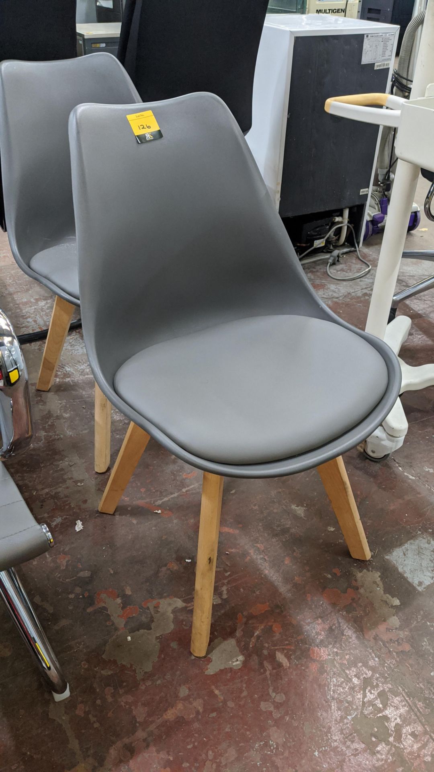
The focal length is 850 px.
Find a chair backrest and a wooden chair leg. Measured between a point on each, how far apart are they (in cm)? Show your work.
Chair backrest: pixel (174, 228), depth ≈ 132.2 cm
Wooden chair leg: pixel (205, 561), depth ≈ 122.7 cm
Difference in the image plane ≈ 50.0 cm
Depth difference = 132.2 - 122.7 = 9.5 cm
Distance = √(difference in the image plane² + depth difference²) = √(50.0² + 9.5²) = 50.9 cm
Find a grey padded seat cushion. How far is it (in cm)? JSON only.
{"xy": [255, 387], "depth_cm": 121.0}
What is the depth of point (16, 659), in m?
1.295
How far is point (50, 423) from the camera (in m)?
1.770
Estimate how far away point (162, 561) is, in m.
1.443
